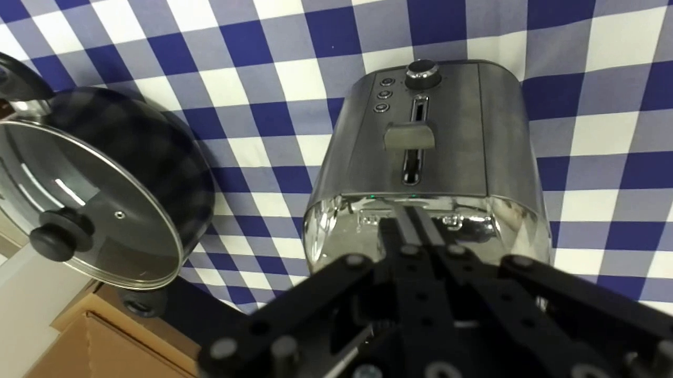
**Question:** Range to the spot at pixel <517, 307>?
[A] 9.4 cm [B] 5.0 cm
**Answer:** A

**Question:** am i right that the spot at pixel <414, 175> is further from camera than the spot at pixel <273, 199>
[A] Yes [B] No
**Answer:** B

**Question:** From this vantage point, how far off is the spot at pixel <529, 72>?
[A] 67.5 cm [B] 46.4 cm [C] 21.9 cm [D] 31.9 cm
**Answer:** D

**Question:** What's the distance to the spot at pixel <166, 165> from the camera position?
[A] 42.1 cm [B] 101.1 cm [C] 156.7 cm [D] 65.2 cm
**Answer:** A

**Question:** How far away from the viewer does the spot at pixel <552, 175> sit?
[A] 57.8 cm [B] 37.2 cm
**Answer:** B

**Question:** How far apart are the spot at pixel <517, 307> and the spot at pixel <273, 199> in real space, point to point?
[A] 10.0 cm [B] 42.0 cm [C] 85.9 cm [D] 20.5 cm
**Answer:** B

